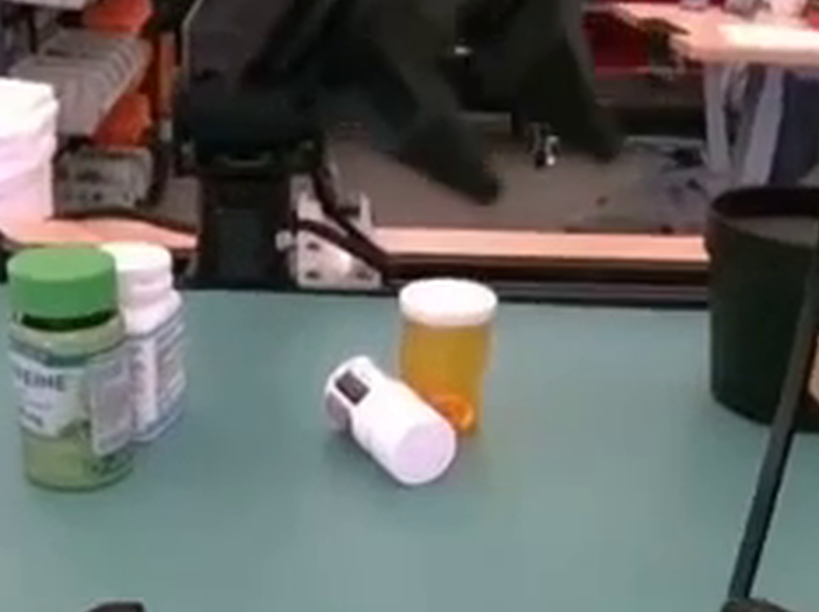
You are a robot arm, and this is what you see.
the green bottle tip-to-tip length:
0.098 m
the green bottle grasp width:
0.045 m
